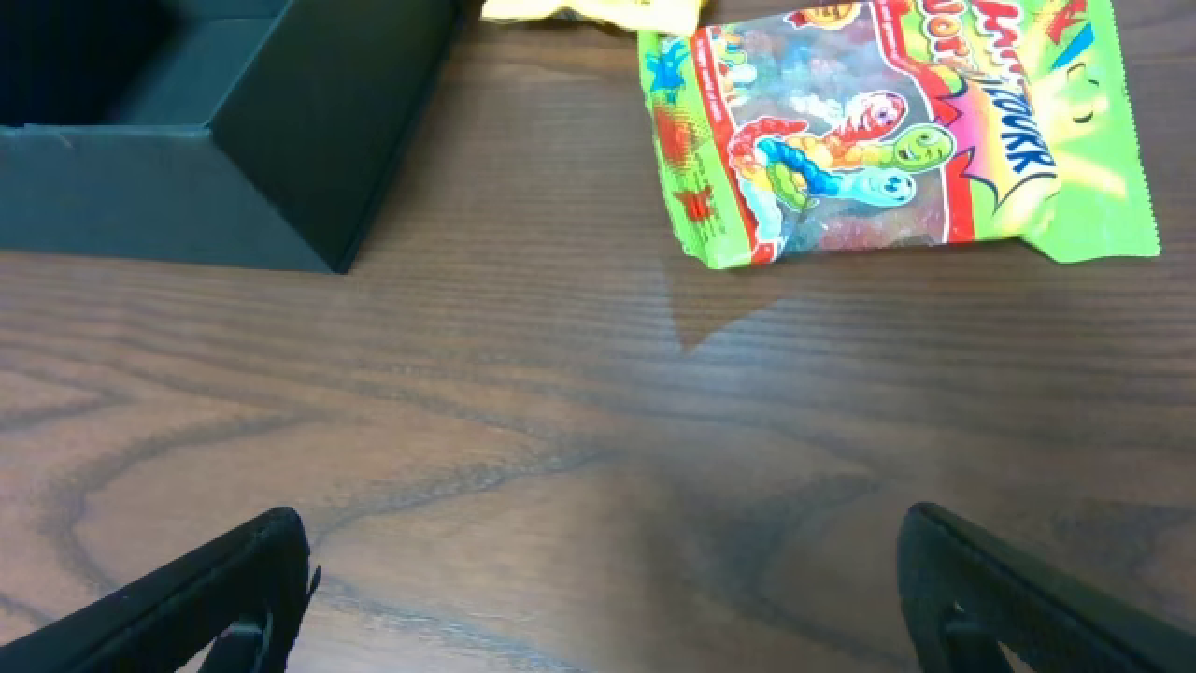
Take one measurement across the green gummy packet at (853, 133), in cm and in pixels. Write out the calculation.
True size ≈ 16.5 cm
Endpoints: (652, 137), (1132, 129)
Size in pixels = sqrt((1132 - 652)^2 + (137 - 129)^2) = 480 px
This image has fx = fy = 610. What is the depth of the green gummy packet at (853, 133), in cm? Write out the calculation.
Distance = focal length * true size / size in pixels = 610 * 16.5 / 480 = 21.0 cm
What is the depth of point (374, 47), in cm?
27.1
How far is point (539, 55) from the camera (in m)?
0.30
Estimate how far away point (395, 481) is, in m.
0.20
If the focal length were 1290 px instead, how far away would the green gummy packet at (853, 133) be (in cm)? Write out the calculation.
Distance = focal length * true size / size in pixels = 1290 * 16.5 / 480 = 44.3 cm
